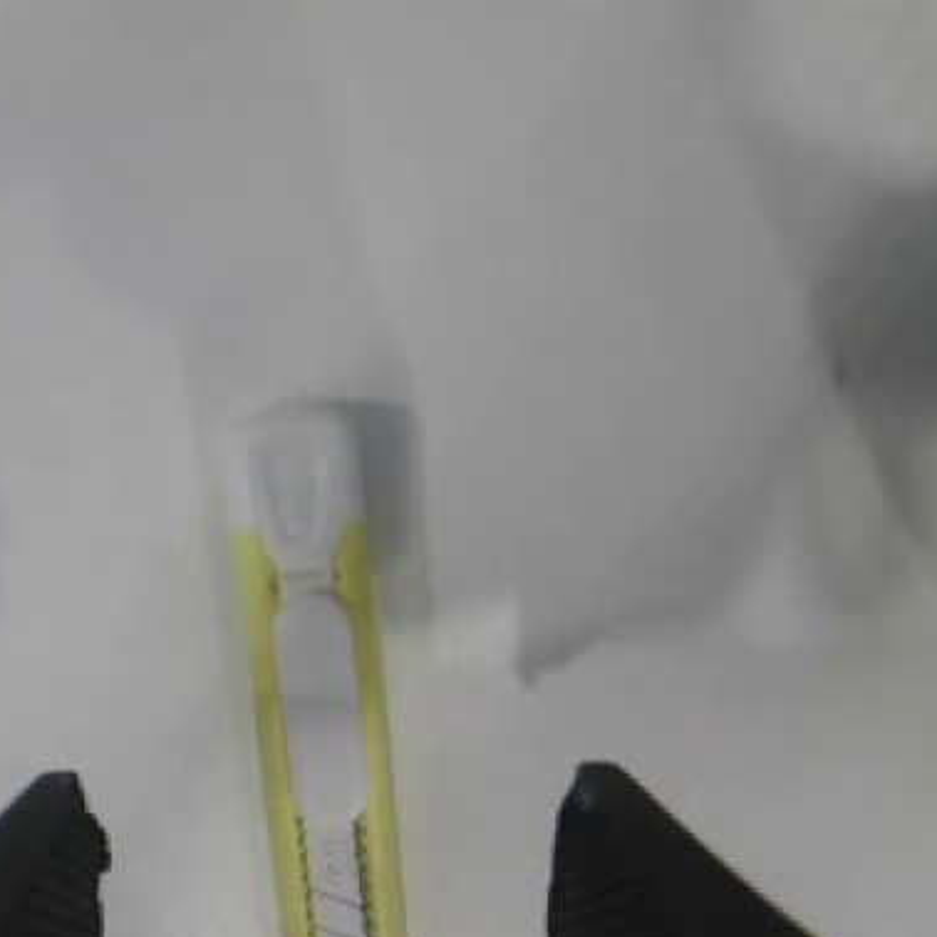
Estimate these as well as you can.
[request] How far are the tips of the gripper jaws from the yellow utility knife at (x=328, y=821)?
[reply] 2.0 centimeters
